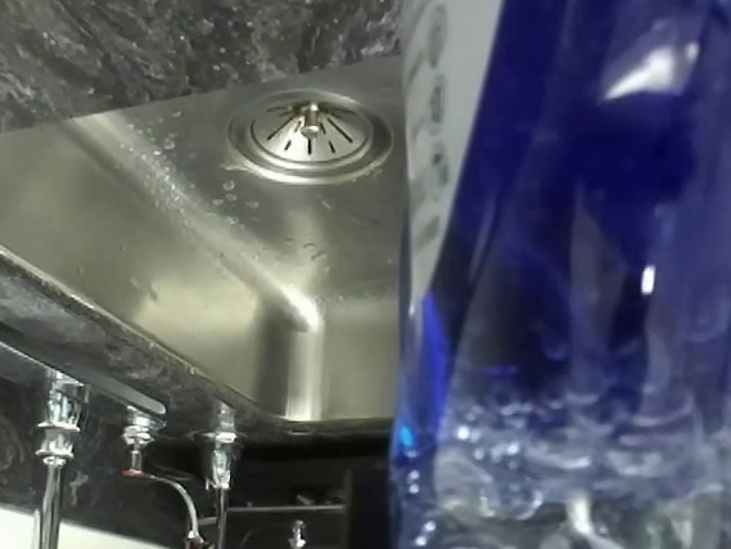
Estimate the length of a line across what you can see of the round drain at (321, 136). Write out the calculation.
True size ~ 11.1 cm
Opposite edges: (230, 136), (388, 136)
Size in the image = 388 - 230 = 158 px
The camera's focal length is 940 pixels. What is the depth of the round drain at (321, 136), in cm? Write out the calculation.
Depth = focal length * true size / size in the image = 940 * 11.1 / 158 = 66.0 cm
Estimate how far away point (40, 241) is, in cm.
56.9
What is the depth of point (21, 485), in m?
0.714
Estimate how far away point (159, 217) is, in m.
0.693
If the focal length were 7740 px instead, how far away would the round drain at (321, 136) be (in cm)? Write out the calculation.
Depth = focal length * true size / size in the image = 7740 * 11.1 / 158 = 543.8 cm
